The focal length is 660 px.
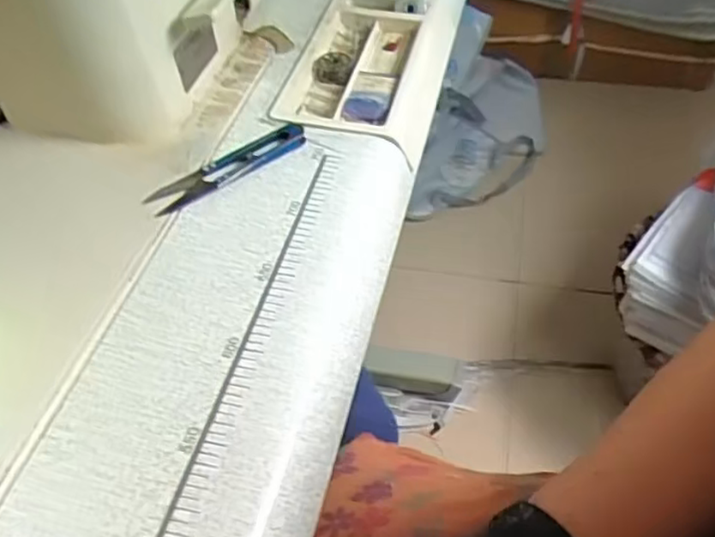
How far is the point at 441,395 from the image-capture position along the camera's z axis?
1116 mm

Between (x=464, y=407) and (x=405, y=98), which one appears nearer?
(x=405, y=98)

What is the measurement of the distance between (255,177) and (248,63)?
0.422 feet

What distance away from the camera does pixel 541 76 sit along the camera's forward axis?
1.816 meters

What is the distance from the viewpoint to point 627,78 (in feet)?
5.956

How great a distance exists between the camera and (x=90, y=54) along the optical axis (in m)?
0.387

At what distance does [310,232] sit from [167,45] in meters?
0.148

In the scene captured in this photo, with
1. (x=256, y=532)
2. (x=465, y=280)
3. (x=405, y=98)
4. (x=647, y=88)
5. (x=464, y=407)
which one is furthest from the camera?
(x=647, y=88)

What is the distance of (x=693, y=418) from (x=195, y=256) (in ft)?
0.877

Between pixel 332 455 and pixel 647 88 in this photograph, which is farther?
pixel 647 88

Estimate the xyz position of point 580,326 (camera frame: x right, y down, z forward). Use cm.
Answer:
(45.4, 11.8, 130.6)

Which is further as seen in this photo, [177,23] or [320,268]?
[177,23]

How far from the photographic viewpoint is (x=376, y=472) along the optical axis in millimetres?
456

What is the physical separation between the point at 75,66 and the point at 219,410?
0.225 metres

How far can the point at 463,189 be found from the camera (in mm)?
1496

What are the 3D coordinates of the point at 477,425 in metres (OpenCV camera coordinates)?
(0.207, 0.270, 1.110)

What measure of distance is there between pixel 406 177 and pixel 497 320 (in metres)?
0.907

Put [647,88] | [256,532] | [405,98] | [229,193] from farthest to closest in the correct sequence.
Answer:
[647,88] > [405,98] > [229,193] > [256,532]

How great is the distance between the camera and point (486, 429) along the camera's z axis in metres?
1.108

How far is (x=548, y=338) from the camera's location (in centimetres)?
130.6

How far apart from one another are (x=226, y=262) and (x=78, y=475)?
12.8 centimetres

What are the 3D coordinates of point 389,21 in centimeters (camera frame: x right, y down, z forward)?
(2.6, -19.7, 52.9)

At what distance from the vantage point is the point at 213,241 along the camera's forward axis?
0.373 m
